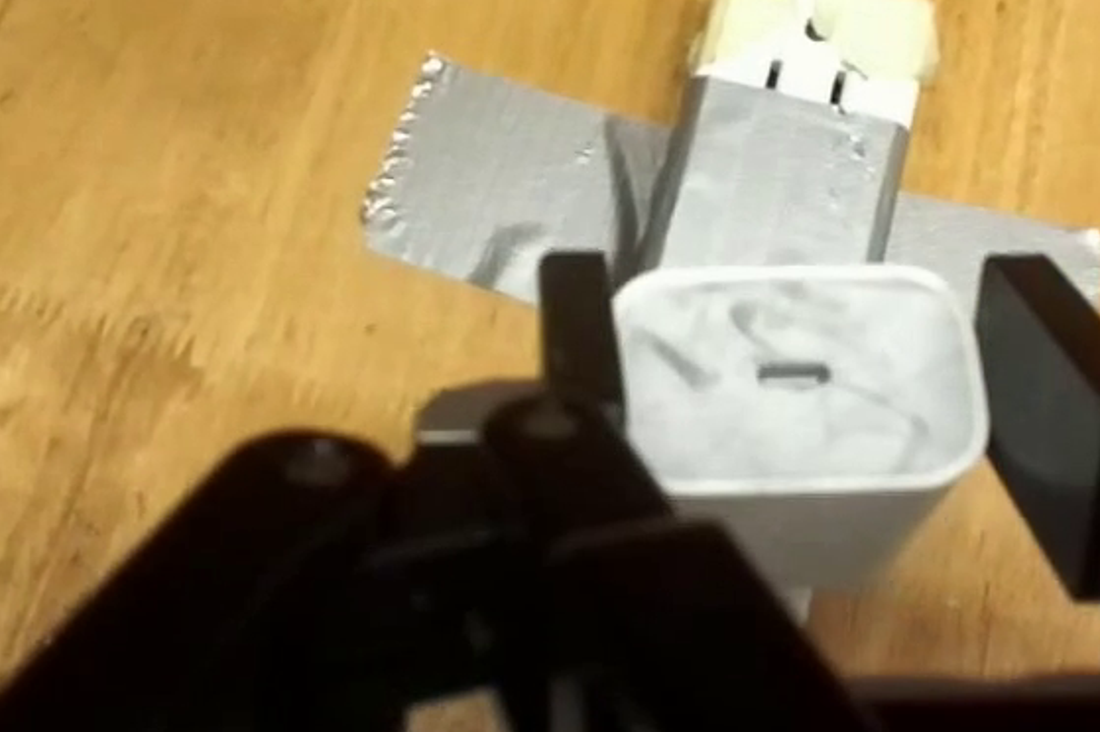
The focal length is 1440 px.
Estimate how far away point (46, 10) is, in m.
0.32
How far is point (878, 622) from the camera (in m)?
0.27
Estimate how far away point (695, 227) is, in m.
0.27
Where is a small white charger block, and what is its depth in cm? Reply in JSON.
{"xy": [794, 437], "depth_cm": 15.9}
